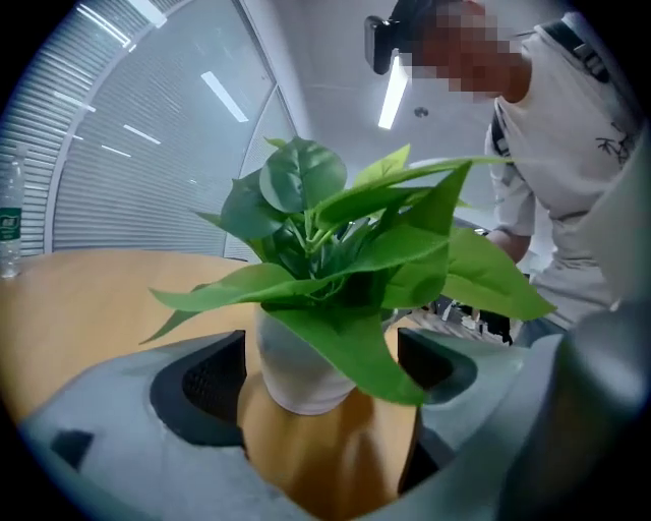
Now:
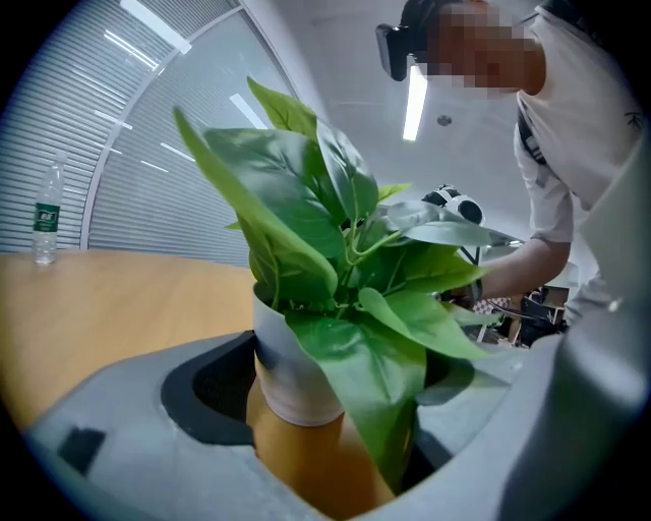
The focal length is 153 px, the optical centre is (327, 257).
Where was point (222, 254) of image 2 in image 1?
[191, 244]
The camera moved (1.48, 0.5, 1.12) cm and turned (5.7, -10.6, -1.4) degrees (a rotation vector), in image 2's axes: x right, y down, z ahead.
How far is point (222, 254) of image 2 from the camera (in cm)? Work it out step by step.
In image 1: (191, 244)
Lens distortion: too large to triangulate
Depth by eye ≈ 92.6 cm
